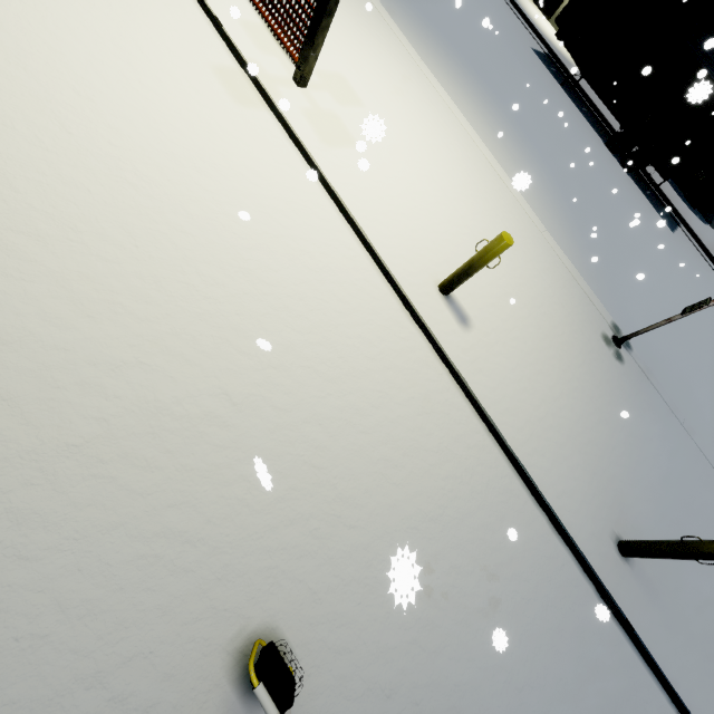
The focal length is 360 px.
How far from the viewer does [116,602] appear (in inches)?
91.1

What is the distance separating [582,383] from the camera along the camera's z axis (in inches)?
242

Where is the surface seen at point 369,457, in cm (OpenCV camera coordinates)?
(13, 103, 366)

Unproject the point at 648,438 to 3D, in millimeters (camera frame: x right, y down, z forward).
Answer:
(5321, 1496, 6512)

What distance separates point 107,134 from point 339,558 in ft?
15.6

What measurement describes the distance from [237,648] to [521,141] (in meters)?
13.1

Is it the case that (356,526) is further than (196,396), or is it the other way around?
(356,526)

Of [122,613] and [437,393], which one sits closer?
[122,613]

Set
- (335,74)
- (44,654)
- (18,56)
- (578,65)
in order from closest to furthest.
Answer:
(44,654) → (18,56) → (335,74) → (578,65)

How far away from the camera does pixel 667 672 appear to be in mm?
4340

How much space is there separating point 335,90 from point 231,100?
79.8 inches

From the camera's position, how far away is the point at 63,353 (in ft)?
8.92

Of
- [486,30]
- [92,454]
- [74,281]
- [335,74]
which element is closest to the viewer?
[92,454]

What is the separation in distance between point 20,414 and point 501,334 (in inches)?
217

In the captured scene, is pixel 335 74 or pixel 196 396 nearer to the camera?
pixel 196 396

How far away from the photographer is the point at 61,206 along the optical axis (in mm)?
3143

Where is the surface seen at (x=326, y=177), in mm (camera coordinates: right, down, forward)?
(-442, -2582, 5148)

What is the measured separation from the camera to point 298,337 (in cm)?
383

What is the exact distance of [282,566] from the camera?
2.87 metres

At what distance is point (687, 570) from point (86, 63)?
1039cm

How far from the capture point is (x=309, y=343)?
3.88 meters

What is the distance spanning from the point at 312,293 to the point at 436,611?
346cm

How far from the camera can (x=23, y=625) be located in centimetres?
208
